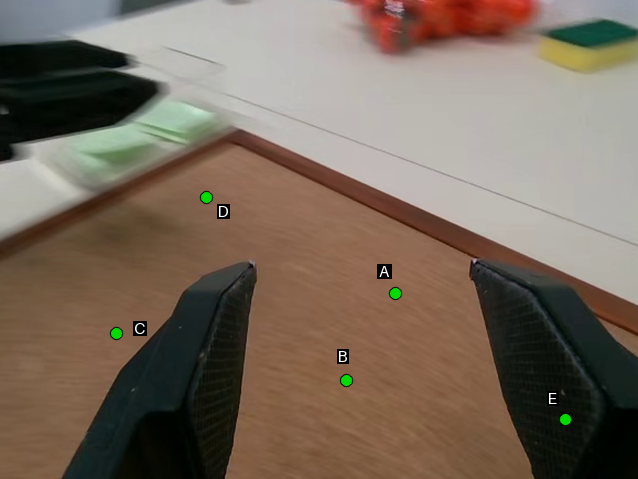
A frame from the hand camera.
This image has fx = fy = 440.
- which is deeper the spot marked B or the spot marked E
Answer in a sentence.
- Of the pair the spot marked B and the spot marked E, the one farther out is the spot marked B.
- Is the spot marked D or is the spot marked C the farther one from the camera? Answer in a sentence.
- Measured from the camera, the farther of the spot marked D and the spot marked C is the spot marked D.
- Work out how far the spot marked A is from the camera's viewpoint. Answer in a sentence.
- In camera coordinates, the spot marked A has a depth of 0.219 m.
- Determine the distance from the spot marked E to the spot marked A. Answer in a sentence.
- In the real scene, the spot marked E and the spot marked A are separated by 0.155 m, point to point.
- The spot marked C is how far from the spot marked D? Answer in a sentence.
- The 3D distance between the spot marked D and the spot marked C comes to 0.112 m.
